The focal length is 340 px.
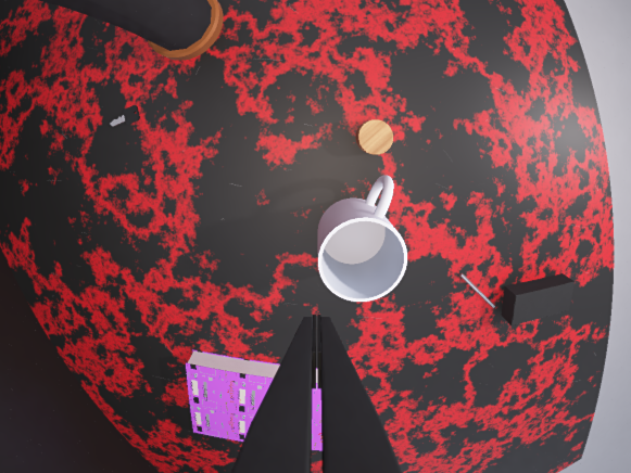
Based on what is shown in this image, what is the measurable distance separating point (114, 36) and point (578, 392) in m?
0.973

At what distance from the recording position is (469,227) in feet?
1.255

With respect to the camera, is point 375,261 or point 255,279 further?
point 255,279

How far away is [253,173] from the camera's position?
36.5cm

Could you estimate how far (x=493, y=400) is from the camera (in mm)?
472

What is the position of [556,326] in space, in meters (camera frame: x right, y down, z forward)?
(0.385, 0.145, 0.430)

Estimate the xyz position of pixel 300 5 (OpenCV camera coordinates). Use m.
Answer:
(-0.017, -0.253, 0.309)

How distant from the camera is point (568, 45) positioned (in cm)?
30.8

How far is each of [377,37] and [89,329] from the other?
22.31 inches

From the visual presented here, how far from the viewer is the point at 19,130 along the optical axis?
0.341 metres

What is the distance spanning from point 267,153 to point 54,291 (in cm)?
40.2

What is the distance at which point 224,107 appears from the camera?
1.126 ft

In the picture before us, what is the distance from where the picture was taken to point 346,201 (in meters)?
0.360

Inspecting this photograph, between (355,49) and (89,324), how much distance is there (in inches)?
20.88

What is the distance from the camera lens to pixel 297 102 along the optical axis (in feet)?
1.123

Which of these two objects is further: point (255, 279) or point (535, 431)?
point (535, 431)
